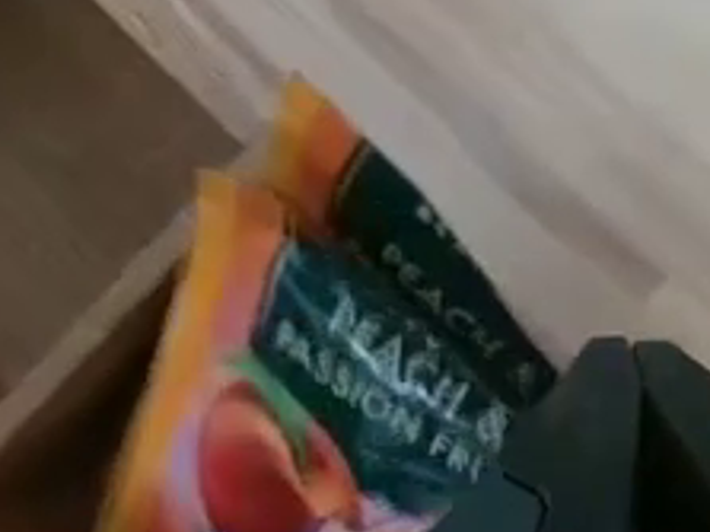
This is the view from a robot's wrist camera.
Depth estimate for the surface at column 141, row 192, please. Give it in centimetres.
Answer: 19.0 centimetres
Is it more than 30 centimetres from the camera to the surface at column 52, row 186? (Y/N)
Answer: N
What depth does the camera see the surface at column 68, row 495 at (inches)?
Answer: 6.5 inches
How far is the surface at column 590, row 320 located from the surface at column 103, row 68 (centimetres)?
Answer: 9.7 centimetres
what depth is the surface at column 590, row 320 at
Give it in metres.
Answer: 0.180 metres
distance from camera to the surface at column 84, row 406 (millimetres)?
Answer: 156 millimetres
